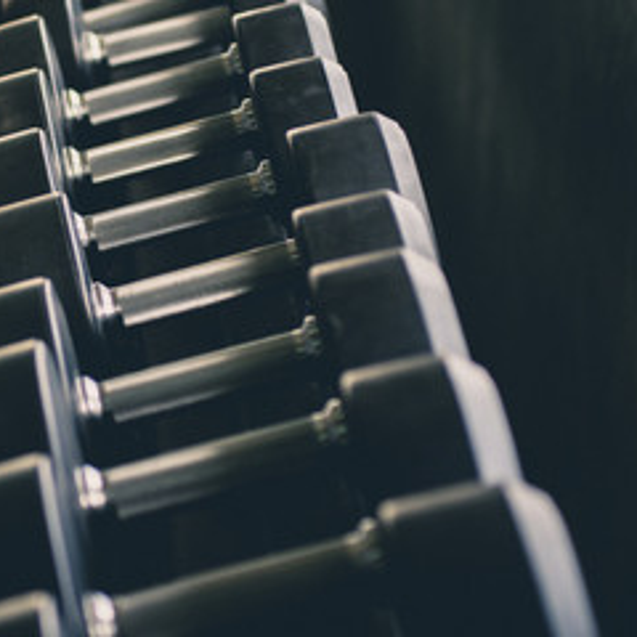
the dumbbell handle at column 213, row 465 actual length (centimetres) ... 12
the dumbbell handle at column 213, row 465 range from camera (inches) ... 53
